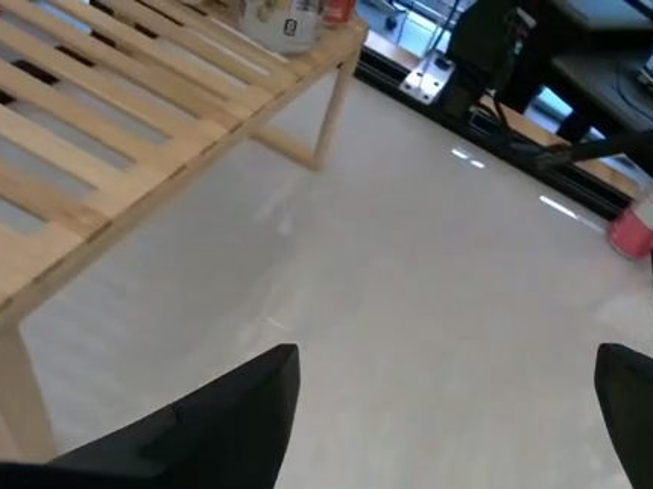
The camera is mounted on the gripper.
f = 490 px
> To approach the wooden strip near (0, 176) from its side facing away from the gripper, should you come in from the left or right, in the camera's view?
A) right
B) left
B
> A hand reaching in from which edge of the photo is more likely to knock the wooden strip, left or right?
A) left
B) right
A
